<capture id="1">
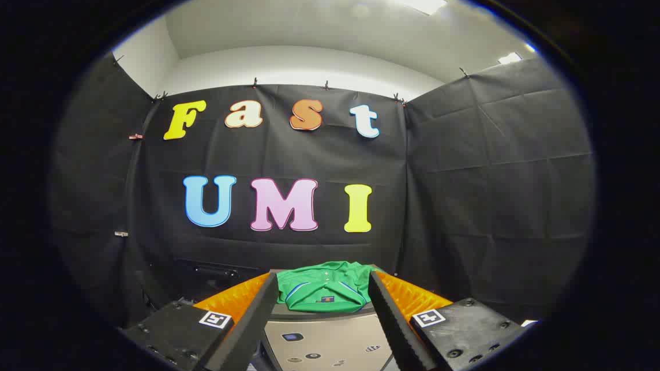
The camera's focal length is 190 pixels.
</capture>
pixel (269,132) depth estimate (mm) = 1008
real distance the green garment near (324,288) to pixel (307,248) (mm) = 557
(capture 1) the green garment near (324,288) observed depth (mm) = 378
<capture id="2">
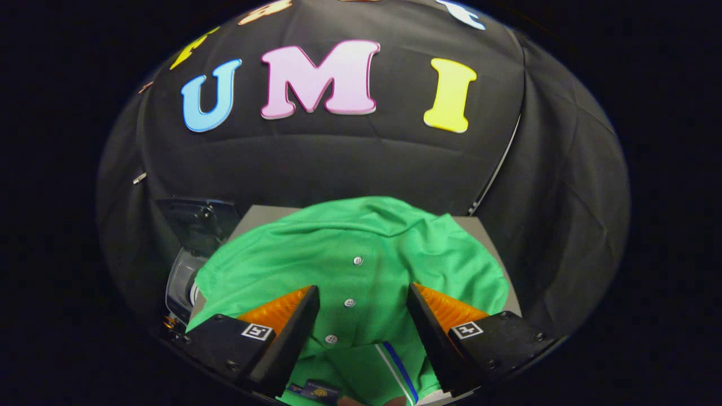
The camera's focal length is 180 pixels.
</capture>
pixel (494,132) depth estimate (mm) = 462
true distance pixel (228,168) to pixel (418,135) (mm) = 676
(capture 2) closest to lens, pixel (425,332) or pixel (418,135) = pixel (425,332)
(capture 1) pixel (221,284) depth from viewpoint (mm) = 495
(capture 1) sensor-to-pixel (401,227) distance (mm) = 1039
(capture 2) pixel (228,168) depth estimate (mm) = 532
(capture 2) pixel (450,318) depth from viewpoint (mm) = 83
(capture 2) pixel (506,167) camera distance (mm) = 514
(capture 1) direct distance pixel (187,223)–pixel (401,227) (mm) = 1219
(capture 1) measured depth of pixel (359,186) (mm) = 1032
